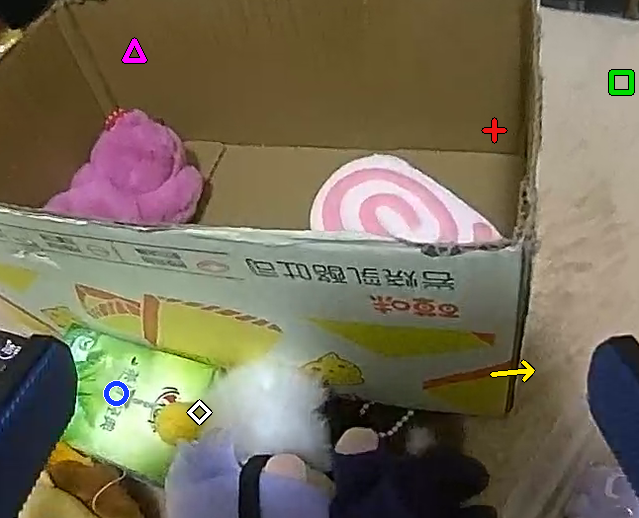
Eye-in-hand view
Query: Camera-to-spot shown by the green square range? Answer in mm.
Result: 314
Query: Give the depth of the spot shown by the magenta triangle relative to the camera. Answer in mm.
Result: 302
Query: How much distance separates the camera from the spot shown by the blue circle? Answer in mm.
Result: 232
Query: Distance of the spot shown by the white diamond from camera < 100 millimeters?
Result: no
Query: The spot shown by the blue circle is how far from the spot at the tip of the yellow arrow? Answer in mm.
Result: 166
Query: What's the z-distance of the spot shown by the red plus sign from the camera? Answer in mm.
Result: 285
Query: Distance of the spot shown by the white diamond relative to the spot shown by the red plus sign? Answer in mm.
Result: 188
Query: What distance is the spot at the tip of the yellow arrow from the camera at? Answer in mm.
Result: 235
